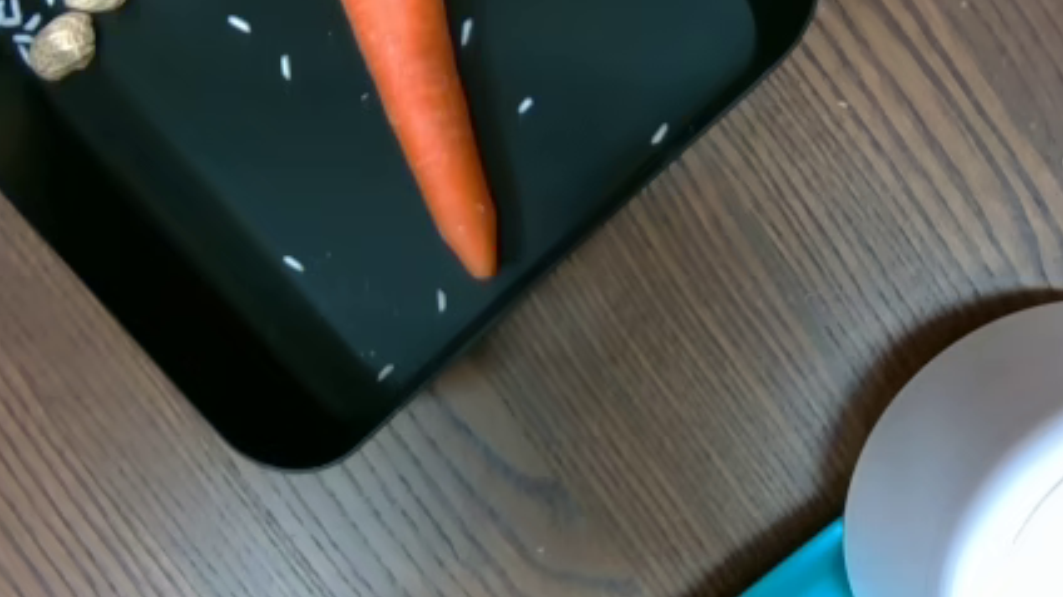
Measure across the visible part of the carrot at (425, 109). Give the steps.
Physical size ~ 2.2 cm
Opposite edges: (388, 124), (465, 93)
Size in the image = sqrt((465 - 388)**2 + (124 - 93)**2) = 83 px
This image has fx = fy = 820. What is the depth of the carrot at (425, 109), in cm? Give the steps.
Depth = focal length * physical size / size in the image = 820 * 2.2 / 83 = 21.7 cm
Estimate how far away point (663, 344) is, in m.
0.235
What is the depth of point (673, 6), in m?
0.218
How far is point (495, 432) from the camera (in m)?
0.243
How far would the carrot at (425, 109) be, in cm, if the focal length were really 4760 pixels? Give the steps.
Depth = focal length * physical size / size in the image = 4760 * 2.2 / 83 = 126.2 cm
